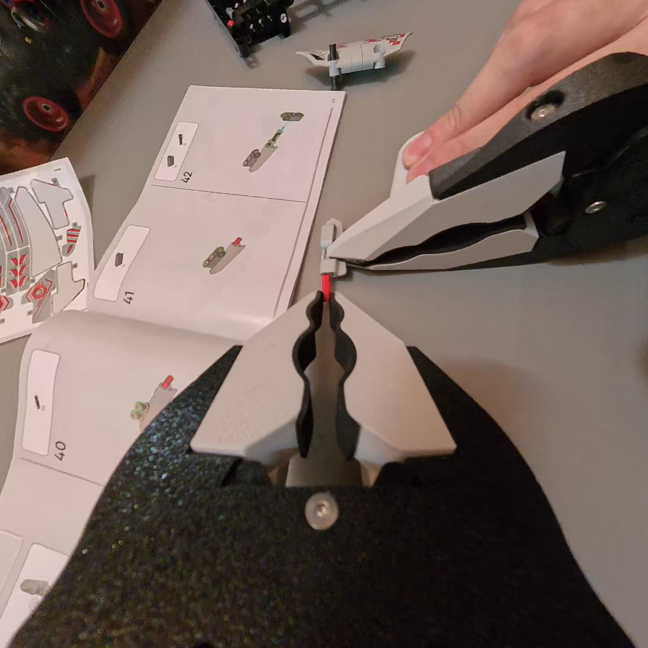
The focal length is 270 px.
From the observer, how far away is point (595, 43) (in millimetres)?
91

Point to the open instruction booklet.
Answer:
(217, 211)

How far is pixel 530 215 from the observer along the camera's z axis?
0.422ft

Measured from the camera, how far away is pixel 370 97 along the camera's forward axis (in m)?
0.198

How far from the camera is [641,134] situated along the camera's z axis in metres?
0.081

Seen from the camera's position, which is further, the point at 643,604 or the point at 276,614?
the point at 643,604

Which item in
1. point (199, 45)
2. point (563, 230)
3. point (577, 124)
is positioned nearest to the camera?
point (577, 124)

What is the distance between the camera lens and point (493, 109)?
0.351 ft

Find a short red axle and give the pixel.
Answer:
[326,285]

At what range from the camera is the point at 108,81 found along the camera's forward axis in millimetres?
231

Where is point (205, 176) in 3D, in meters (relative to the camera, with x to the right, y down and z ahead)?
(-0.083, -0.104, 0.192)

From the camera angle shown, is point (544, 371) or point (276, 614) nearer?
point (276, 614)

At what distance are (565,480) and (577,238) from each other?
0.111 meters

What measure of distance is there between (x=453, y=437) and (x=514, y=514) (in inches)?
0.69

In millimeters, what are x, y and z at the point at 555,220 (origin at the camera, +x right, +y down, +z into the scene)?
(102, -46, 120)

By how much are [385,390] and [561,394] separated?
114 mm

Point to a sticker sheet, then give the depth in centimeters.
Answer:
[39, 245], 18.9 centimeters

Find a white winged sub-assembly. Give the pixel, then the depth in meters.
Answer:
(354, 55), 0.189 meters

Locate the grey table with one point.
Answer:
(491,351)

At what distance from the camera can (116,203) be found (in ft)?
0.635

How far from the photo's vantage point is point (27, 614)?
12.8 centimetres
